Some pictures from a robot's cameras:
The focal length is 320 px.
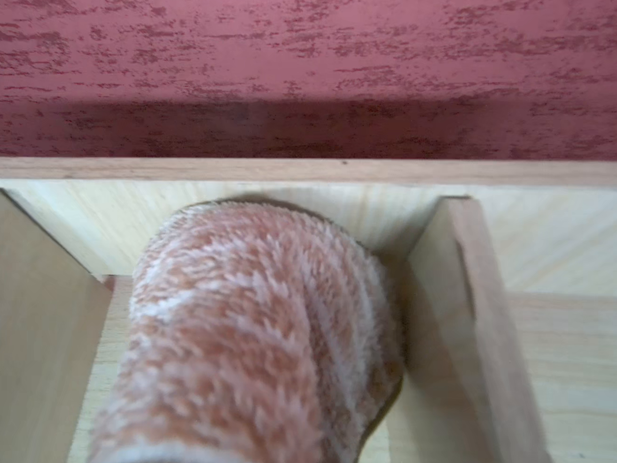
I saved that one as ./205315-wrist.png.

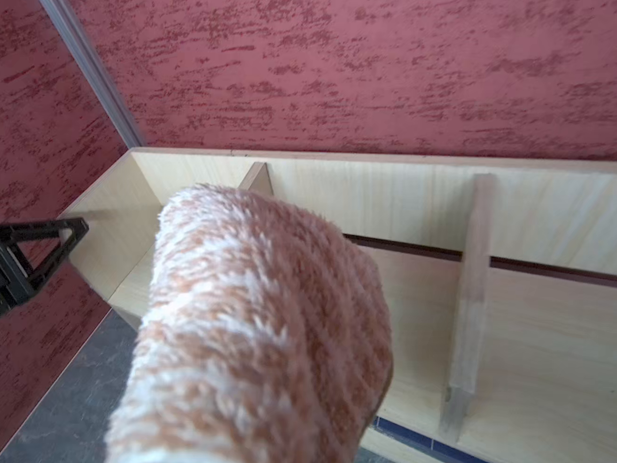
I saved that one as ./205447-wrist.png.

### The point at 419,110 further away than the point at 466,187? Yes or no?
yes

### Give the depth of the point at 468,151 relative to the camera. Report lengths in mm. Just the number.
512

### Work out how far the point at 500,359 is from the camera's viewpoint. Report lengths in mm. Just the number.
264

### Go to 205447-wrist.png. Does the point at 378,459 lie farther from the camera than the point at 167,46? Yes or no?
no

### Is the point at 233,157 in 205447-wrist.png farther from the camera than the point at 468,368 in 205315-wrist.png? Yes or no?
yes

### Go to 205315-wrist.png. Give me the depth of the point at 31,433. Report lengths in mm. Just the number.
130

